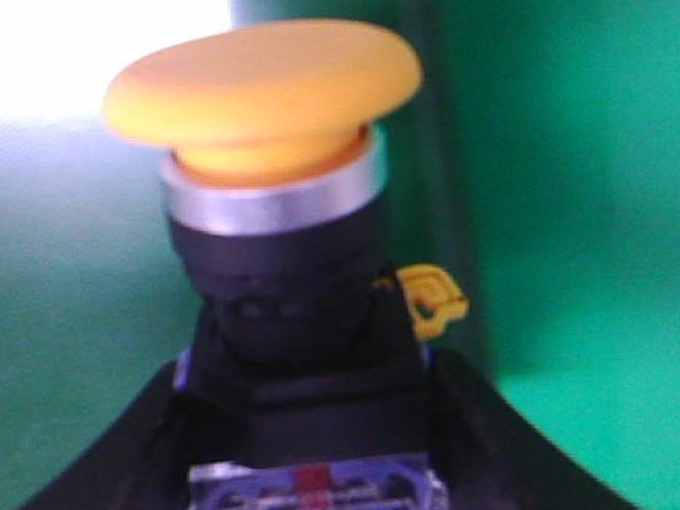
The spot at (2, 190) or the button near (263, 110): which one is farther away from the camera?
spot at (2, 190)
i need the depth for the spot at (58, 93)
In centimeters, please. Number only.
14.9
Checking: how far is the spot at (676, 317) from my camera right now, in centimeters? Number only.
22.0
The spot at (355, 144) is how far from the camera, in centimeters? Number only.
9.6
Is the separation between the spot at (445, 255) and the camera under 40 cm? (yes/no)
yes
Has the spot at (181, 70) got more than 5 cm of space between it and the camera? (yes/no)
yes
